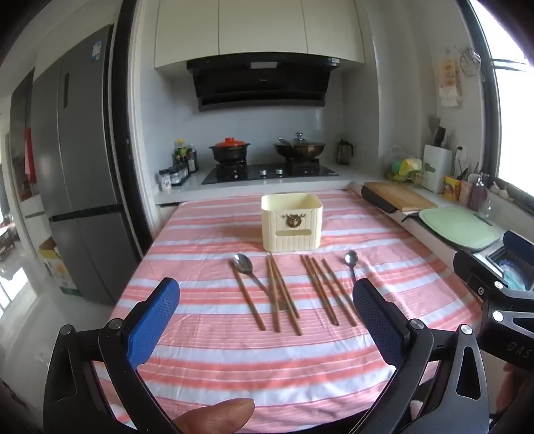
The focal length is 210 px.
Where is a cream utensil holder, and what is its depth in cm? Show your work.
Location: (292, 217)
Edge pixels: (261, 223), (321, 221)
Apparent size = sqrt((321 - 261)**2 + (223 - 221)**2) = 60 px
True size ~ 15.6 cm
Depth = focal length * true size / apparent size = 210 * 15.6 / 60 = 54.6 cm
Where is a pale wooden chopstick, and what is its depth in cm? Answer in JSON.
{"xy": [236, 273], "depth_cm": 48.3}
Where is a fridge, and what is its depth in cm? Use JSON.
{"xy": [93, 234], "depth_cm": 91.3}
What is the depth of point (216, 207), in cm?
86.8
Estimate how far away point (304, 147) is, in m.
1.076
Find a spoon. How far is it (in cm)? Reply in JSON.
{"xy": [351, 256], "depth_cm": 49.1}
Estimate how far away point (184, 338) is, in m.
0.311
